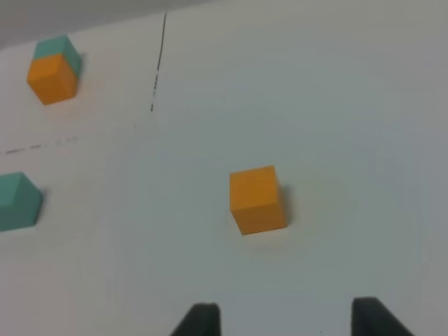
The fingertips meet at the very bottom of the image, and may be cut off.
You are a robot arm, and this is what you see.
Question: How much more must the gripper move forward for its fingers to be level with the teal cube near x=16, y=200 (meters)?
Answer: 0.351 meters.

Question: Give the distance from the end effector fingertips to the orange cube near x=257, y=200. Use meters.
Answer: 0.291 meters.

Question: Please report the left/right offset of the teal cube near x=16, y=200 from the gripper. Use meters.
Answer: Left 0.241 meters.

